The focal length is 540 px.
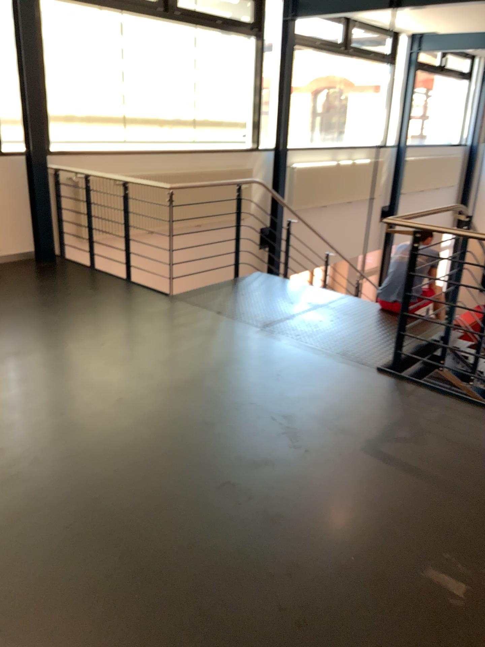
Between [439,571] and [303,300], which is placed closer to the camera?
[439,571]

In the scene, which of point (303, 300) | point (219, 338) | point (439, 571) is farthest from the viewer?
point (303, 300)

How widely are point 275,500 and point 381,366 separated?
163 centimetres

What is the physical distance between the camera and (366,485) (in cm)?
244

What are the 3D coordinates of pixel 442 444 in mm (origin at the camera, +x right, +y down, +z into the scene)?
(1027, 657, 2779)

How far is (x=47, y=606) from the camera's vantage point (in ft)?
5.87

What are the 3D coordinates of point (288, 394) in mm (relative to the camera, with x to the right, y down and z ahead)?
(279, 467, 3254)

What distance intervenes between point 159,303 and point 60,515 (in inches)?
107

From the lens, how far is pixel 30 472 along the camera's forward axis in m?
2.44

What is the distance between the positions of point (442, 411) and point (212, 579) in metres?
1.77

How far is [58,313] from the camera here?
437 centimetres

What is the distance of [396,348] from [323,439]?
1.17 metres

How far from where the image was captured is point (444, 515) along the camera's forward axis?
2.27m

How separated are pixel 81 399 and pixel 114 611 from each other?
1482mm

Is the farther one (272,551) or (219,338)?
(219,338)

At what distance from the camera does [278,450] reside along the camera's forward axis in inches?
106

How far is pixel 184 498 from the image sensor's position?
232 cm

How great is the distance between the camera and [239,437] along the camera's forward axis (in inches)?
110

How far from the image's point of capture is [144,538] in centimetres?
208

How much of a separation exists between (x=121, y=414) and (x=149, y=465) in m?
0.50

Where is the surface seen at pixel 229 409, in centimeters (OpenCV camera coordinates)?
(-7, 52, 305)

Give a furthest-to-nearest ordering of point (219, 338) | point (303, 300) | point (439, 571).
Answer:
point (303, 300), point (219, 338), point (439, 571)
